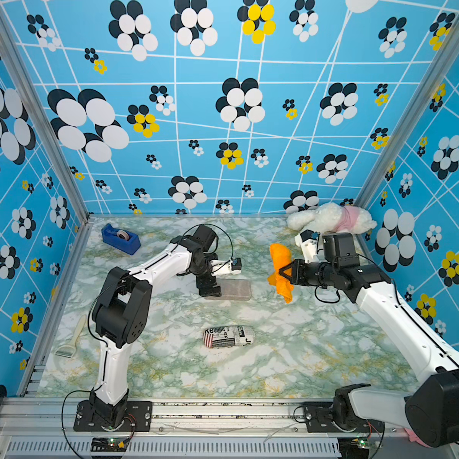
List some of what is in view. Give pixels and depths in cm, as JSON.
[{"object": "newspaper print eyeglass case", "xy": [219, 336], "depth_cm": 86.0}, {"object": "blue tape dispenser", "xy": [129, 243], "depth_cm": 105.8}, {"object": "aluminium front rail", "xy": [35, 429], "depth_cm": 73.9}]
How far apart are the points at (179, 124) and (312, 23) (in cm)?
46.3
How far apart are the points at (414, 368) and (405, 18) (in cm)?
85.5
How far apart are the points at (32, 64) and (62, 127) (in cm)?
19.4
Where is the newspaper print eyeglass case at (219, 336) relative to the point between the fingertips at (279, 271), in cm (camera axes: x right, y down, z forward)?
-17.3, 20.2, 4.2
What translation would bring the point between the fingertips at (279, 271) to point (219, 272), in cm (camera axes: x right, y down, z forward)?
-17.5, 0.5, 1.2
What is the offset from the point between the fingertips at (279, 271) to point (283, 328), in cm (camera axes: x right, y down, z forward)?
3.6, 19.4, 9.1
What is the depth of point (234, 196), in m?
1.200
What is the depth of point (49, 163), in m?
1.006
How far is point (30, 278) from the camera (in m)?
0.901
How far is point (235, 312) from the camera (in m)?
0.945
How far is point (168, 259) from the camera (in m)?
0.633
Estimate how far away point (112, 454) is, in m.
0.713
